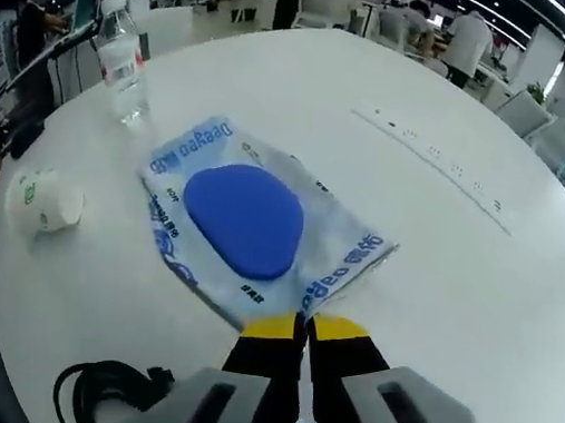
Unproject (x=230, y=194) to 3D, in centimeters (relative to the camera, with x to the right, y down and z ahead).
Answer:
(-3.9, -1.3, 17.1)

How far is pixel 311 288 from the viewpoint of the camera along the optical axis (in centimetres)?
13.9

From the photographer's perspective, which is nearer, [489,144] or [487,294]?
[487,294]

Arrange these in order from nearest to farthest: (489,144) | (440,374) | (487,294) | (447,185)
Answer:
1. (440,374)
2. (487,294)
3. (447,185)
4. (489,144)

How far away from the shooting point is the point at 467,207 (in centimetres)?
22.0

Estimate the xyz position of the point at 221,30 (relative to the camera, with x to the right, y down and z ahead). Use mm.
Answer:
(-1149, -3121, 3102)

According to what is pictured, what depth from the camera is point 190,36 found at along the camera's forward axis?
138.4 centimetres

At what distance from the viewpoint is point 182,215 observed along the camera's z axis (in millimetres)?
176

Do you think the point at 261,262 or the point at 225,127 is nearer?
the point at 261,262

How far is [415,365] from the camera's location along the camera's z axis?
0.409 feet

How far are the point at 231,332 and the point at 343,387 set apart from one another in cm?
10.4

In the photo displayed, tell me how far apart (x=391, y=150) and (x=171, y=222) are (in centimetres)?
25.2

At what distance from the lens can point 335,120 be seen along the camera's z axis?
0.931 feet

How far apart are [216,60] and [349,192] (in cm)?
38.6

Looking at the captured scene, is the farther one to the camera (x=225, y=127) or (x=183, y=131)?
(x=183, y=131)

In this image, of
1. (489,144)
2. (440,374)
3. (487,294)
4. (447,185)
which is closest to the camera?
(440,374)

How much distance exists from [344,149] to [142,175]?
216 mm

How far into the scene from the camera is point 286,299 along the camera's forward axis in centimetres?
14.2

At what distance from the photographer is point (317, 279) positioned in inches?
5.58

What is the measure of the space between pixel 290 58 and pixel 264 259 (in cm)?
43.6

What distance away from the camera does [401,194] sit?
220 millimetres

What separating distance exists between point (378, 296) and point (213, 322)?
11.9 centimetres

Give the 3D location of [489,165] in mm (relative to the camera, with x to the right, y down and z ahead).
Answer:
(359, -83, 287)
